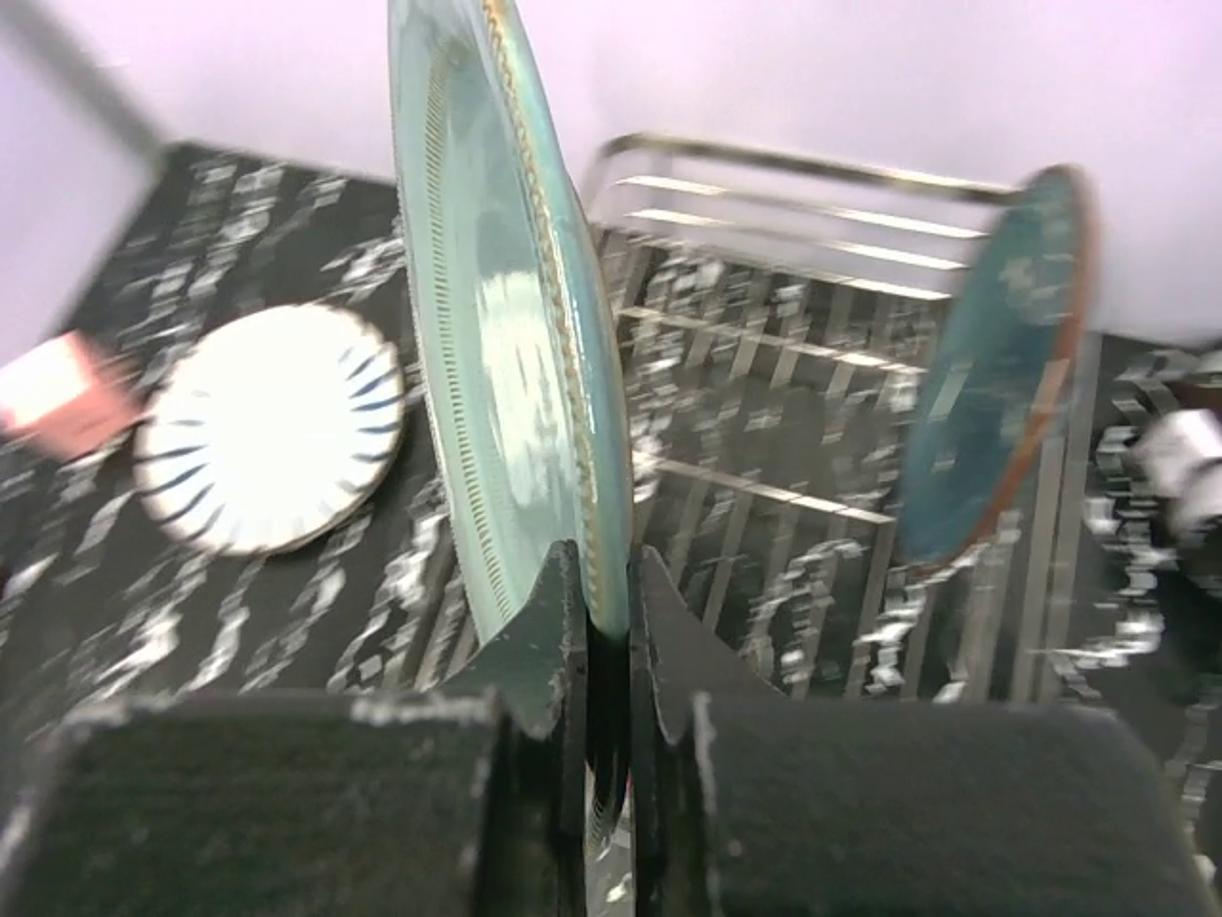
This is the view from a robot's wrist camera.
If you stood in front of the camera looking at it, would the striped plate at x=270, y=434 be on your left?
no
If x were measured leftward from the right edge, which of the striped plate at x=270, y=434 and the image centre would have the higher x, the centre or the object?
the object
Is the teal plate at x=1003, y=430 neither left of the centre nor in the exact middle of the photo?
yes
Which side of the image, right or left, is farther from the teal plate at x=1003, y=430?
left
